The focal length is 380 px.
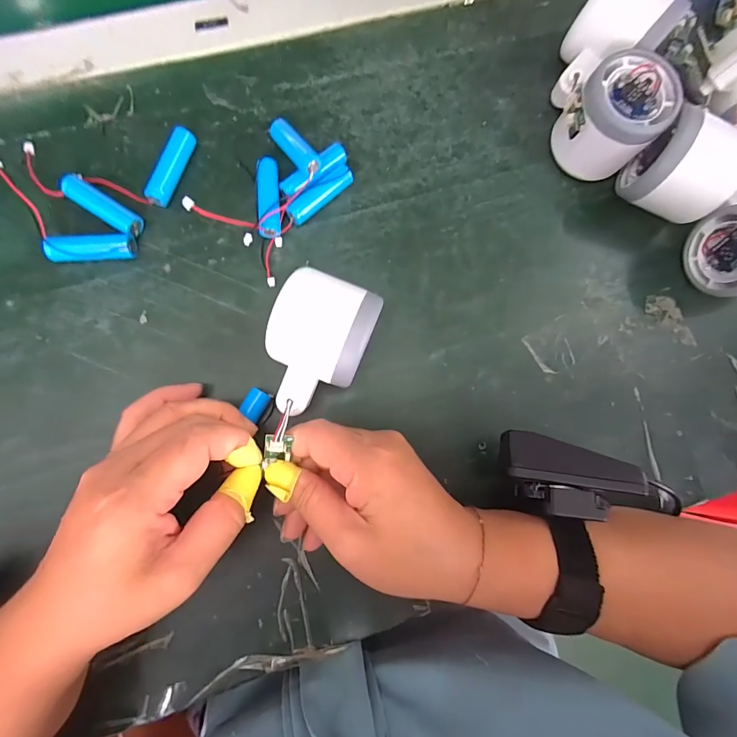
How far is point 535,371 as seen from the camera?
271 mm

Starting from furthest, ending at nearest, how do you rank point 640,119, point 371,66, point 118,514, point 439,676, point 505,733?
1. point 371,66
2. point 640,119
3. point 439,676
4. point 505,733
5. point 118,514

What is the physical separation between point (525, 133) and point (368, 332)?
0.703ft

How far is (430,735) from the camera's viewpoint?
19.7 cm

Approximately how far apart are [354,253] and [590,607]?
0.808ft

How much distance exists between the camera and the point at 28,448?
237 millimetres

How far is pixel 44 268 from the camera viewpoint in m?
0.251

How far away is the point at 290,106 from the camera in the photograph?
10.93 inches

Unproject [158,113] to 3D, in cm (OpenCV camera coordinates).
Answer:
(-14.4, -17.5, 26.4)

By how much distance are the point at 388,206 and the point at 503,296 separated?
10.5 centimetres

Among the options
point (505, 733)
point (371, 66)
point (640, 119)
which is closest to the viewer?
point (505, 733)

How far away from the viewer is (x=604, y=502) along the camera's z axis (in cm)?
20.6

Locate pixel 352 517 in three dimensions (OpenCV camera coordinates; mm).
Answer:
(-8, 74, 189)

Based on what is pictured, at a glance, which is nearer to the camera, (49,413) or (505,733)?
(505,733)

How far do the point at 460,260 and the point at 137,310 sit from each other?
8.75 inches

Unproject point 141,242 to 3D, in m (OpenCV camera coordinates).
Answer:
(-0.151, -0.084, 0.255)

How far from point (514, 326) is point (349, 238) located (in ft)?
0.434

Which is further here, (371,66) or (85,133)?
(371,66)

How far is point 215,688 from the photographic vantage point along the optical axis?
0.224 meters

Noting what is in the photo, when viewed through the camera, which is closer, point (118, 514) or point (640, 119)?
point (118, 514)

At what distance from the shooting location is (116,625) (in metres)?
0.171

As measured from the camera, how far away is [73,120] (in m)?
0.259

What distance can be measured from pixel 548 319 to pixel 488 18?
240mm
